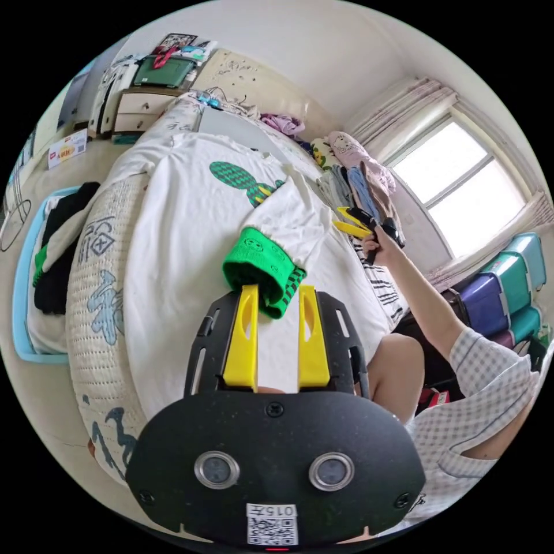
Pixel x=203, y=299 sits 16.8 centimeters from the camera.
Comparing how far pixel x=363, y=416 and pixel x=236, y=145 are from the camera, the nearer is pixel x=363, y=416.
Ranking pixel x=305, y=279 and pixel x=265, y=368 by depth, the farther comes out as pixel x=305, y=279.
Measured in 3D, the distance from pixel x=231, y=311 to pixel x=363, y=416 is 8.5 centimeters.
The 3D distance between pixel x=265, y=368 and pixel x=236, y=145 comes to 62.7 centimeters.
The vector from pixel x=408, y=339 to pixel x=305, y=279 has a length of 32.5 centimeters.
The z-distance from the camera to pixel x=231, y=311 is 9.4 centimeters.
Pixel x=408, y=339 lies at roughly 32.3 centimeters from the camera.
